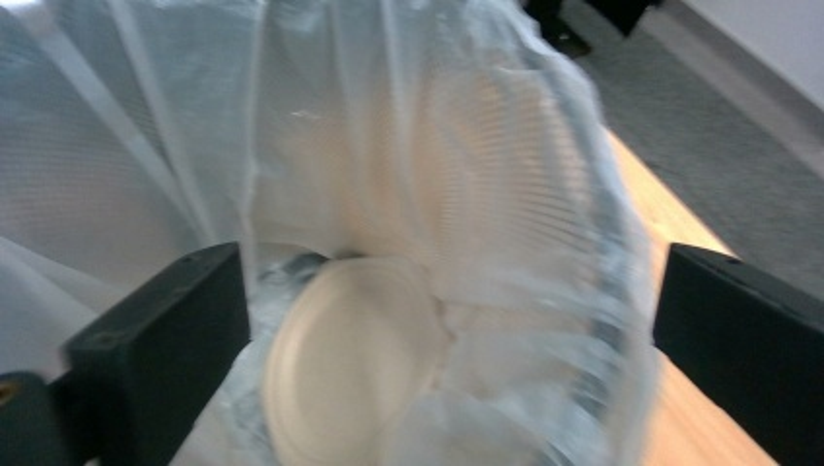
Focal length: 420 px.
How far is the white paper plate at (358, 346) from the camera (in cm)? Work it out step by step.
Real span: about 11.6 cm
Opposite edges: (286, 322), (406, 405)
Span in the image = sqrt((406 - 286)^2 + (405 - 322)^2) = 146 px
Depth = focal length * real span / span in the image = 420 * 11.6 / 146 = 33.4 cm
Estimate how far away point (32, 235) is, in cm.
18.5
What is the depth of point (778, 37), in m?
1.336
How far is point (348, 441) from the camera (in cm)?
31.4
